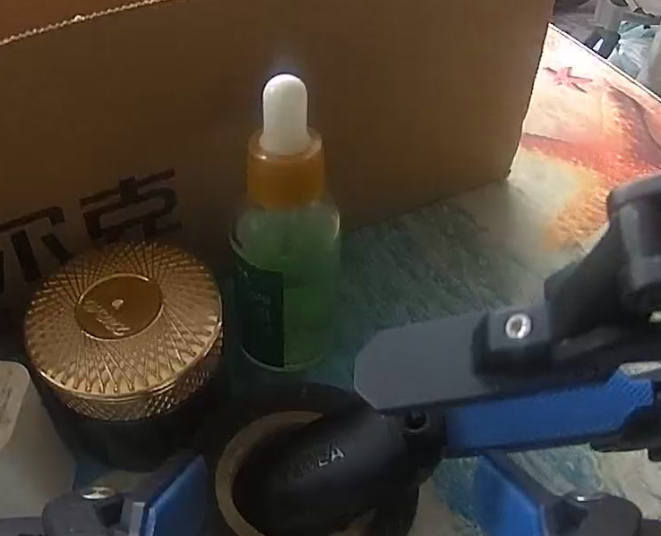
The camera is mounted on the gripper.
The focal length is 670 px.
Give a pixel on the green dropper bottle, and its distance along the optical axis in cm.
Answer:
[284, 242], 18 cm
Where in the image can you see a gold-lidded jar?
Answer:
[123, 322]
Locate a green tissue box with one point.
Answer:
This photo doesn't show any green tissue box.
